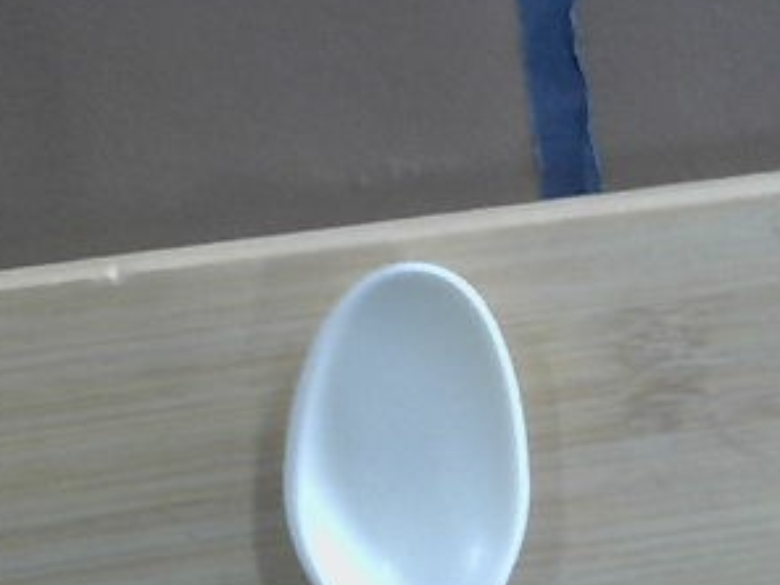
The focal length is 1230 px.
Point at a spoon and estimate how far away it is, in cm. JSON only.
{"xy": [407, 438], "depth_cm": 16.7}
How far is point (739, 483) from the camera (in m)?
0.178
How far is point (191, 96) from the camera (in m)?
0.188
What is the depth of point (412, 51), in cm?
19.1
